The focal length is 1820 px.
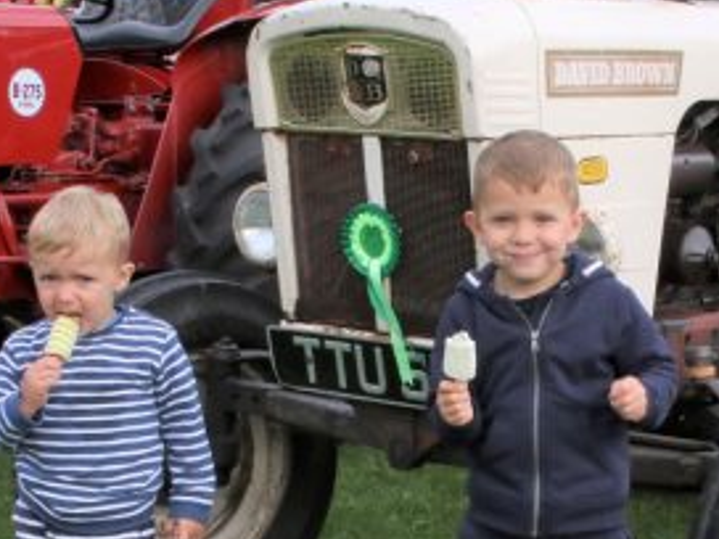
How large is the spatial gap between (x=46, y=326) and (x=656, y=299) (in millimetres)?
1301

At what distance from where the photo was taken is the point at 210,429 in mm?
4007

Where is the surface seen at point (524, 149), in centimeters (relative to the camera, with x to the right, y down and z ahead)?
(27, -20, 295)

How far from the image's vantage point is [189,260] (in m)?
5.48

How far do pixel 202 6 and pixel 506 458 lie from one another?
171 inches

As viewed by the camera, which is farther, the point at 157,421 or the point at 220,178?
the point at 220,178

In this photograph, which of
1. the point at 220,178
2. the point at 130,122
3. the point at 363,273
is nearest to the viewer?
the point at 363,273

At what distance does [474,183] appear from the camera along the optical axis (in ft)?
10.3

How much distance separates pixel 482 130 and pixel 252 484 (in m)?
1.31

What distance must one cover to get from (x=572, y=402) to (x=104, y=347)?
85 centimetres

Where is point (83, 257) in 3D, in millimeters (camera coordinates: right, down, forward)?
(-478, -20, 3184)

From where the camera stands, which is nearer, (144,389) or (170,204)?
(144,389)

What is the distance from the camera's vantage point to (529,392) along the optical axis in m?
2.97

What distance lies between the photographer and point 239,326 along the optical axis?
4.12 meters

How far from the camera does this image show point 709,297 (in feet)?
12.9

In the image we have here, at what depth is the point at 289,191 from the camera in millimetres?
3835

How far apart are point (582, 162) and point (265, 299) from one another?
3.30ft

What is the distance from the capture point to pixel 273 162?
12.6 feet

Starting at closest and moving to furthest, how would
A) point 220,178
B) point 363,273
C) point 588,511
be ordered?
point 588,511 → point 363,273 → point 220,178

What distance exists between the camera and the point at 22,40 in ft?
20.1

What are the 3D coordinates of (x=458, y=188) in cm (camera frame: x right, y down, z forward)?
(19, -15, 349)

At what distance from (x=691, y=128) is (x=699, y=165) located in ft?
0.31

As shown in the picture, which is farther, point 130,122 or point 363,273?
point 130,122
